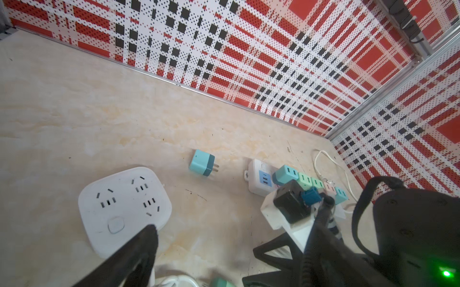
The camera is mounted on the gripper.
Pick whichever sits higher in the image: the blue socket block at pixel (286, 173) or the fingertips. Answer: the blue socket block at pixel (286, 173)
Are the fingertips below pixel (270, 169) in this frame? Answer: yes
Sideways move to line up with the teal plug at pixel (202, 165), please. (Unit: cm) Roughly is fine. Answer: left by 6 cm
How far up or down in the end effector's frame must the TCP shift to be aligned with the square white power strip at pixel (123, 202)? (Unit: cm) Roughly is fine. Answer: down by 8 cm
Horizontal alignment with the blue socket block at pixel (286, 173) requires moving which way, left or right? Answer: right
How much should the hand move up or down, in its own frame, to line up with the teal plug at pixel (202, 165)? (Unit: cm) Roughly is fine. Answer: down by 10 cm
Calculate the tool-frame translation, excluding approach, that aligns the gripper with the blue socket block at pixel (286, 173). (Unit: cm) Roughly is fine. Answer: right by 12 cm, then down by 14 cm
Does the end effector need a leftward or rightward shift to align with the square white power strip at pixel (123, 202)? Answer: left
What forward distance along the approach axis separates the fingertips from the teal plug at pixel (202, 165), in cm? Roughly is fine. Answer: 21 cm
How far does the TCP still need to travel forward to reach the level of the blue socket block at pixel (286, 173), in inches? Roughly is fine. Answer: 9 in
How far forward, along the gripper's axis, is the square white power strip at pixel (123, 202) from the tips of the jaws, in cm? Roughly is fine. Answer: 10 cm
